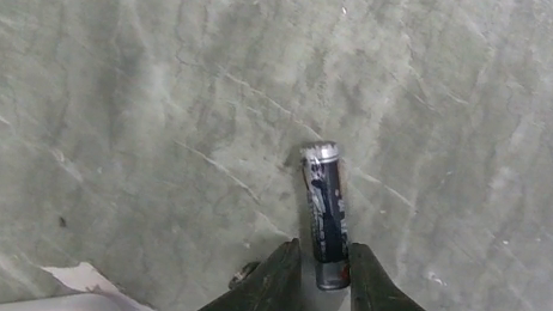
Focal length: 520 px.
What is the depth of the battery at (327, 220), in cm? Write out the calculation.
Real size ≈ 4.3 cm
Edge pixels: (319, 143), (335, 289)
Size in the image = √((335 - 319)² + (289 - 143)²) = 147 px
Distance from the camera = focal length · real size / size in the image = 520 · 4.3 / 147 = 15.2 cm
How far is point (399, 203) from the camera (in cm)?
15.0
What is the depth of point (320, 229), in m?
0.146
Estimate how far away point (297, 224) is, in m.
0.150
